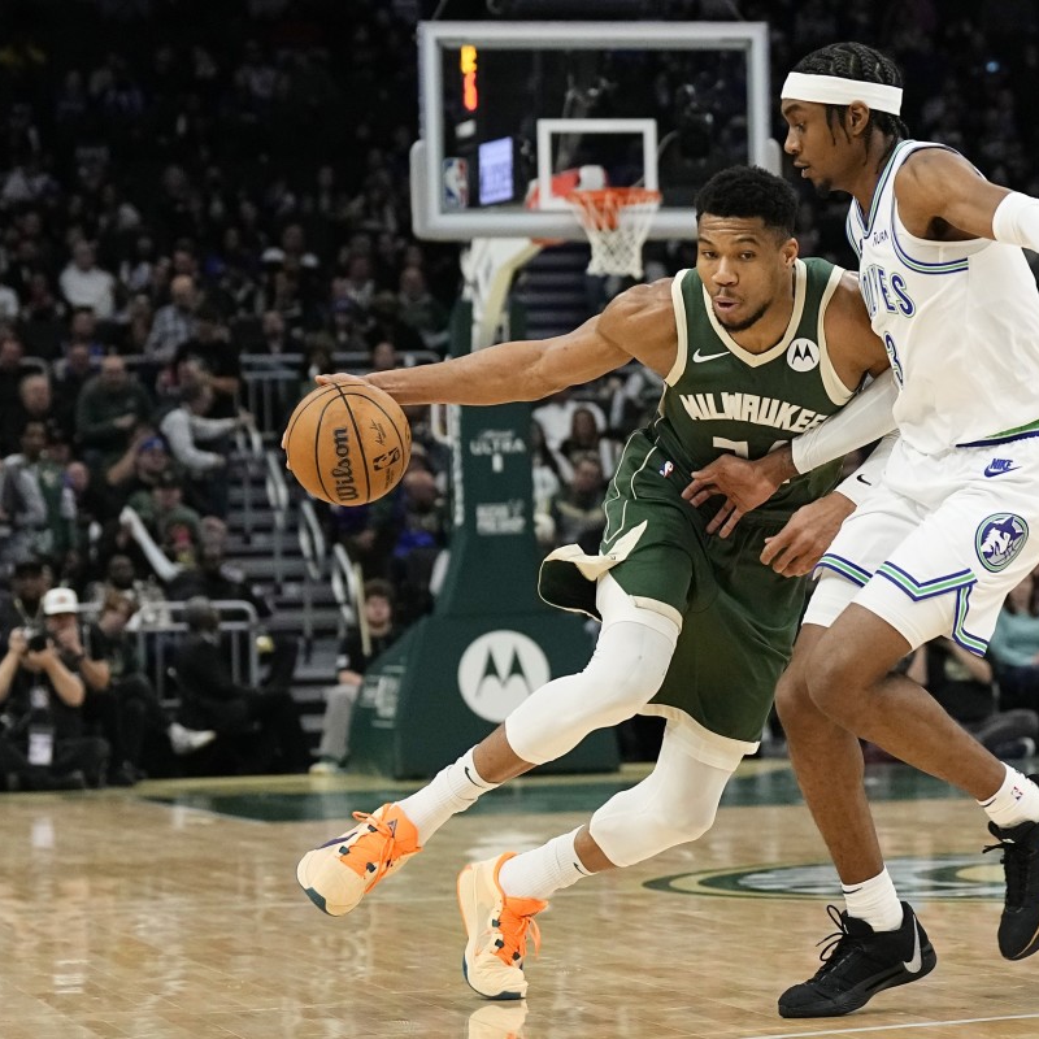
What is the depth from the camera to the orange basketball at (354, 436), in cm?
526.6
